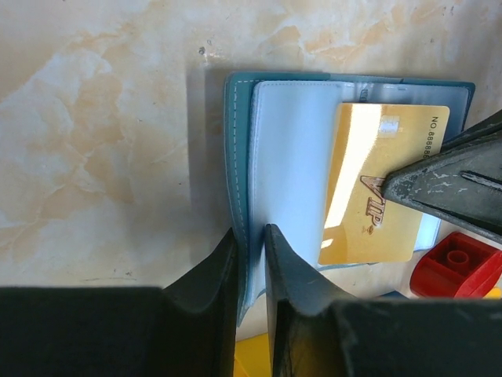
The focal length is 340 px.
Which image direction, left or right, takes a centred tool toward the gold card at pixel <376, 187>?
Answer: Right.
If the gold card at pixel <376, 187> must end up exactly halfway across the photo, which way does it travel, right or left?
Answer: Left.
